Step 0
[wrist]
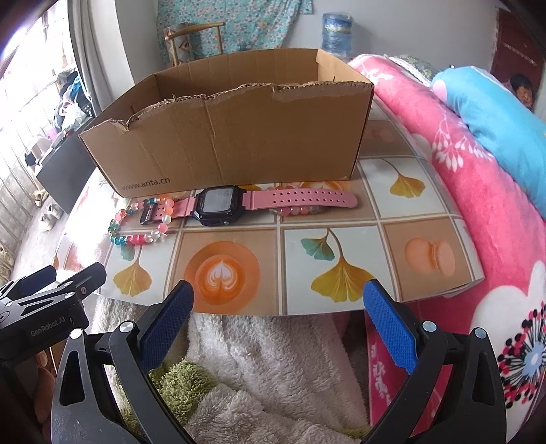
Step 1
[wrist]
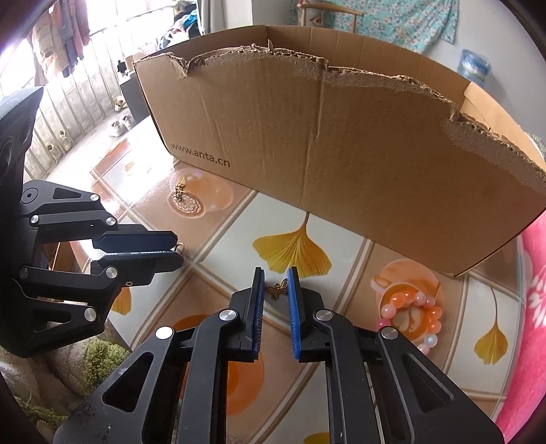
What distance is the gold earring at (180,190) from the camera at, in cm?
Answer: 18.1
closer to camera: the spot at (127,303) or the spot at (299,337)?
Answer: spot at (299,337)
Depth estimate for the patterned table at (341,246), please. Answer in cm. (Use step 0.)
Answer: 19.2
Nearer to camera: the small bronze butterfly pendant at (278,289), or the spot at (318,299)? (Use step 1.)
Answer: spot at (318,299)
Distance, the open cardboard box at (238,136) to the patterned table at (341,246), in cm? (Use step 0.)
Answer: 14.1
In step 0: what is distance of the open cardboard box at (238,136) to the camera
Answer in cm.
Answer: 18.6
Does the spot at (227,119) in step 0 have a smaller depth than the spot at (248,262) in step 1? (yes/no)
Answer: no
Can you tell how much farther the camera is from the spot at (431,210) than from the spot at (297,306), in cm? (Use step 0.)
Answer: 4.0
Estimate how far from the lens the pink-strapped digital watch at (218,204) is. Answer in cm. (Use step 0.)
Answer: 20.7
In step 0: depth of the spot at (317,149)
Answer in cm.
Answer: 20.2
